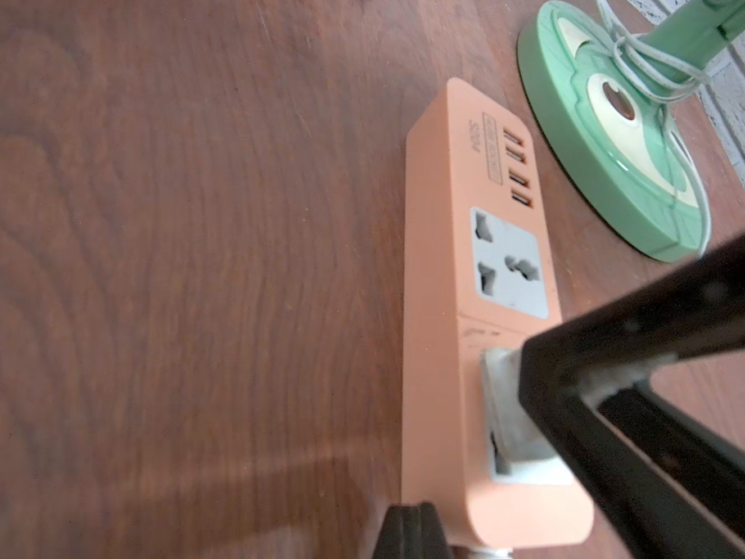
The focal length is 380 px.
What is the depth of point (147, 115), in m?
0.11
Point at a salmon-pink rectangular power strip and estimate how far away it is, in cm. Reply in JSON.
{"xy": [479, 301], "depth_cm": 10.8}
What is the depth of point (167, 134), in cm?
10.8
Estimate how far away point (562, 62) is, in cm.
24.9
